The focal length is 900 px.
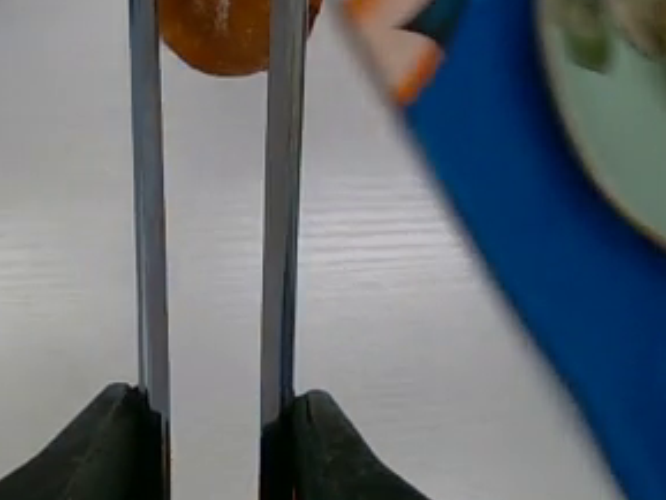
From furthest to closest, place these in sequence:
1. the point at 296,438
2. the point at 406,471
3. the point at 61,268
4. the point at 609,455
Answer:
the point at 609,455 > the point at 406,471 > the point at 61,268 > the point at 296,438

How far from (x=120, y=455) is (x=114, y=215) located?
20.7 centimetres

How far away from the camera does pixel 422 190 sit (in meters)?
0.341

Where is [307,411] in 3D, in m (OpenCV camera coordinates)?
(-0.004, 0.022, 0.124)

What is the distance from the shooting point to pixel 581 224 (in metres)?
0.355

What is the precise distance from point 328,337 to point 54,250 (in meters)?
0.101

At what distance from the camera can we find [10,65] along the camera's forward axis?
0.989 feet

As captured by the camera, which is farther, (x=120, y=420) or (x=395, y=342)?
(x=395, y=342)

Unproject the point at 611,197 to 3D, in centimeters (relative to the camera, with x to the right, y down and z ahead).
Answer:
(10.1, -1.9, 33.9)

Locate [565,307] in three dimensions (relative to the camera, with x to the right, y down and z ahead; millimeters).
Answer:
(88, 22, 351)

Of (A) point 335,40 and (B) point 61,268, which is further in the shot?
(A) point 335,40

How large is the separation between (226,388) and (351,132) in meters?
0.103

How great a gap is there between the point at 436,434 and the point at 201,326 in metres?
0.096

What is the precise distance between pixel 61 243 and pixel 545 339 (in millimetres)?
182

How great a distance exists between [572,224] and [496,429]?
8.4cm

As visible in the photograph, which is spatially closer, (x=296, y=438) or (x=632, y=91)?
(x=296, y=438)

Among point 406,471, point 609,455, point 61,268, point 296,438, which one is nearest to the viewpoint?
point 296,438

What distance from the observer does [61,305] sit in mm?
300

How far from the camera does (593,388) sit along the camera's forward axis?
35.1cm

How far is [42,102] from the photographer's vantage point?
304 millimetres

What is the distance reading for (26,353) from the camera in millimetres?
295

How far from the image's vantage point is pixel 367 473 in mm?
101

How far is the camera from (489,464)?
13.37 inches
